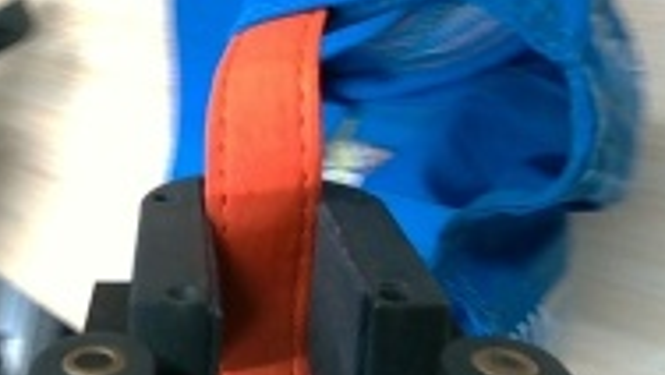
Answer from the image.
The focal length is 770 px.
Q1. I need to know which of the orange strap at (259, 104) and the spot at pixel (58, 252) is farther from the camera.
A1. the spot at pixel (58, 252)

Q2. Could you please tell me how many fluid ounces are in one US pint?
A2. 16 US fluid ounces

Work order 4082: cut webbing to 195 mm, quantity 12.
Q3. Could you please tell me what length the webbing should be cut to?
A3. The webbing should be cut to 195 mm.

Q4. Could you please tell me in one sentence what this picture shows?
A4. A dark gripper is holding a stitched strap, with a piece of fabric lying open on a pale surface behind it.

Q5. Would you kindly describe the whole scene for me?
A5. The view looks down past dark gripper jaws with a stitched strap between them. Beyond them is a crumpled fabric item with an opening on the right, resting on a light surface. The picture is rather blurry, especially towards the edges.

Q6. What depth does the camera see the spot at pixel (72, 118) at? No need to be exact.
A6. 40 centimeters

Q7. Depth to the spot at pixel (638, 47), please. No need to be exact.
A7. 24 centimeters

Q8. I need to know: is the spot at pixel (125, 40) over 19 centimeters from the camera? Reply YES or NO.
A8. YES

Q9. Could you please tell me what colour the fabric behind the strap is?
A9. The fabric is blue.

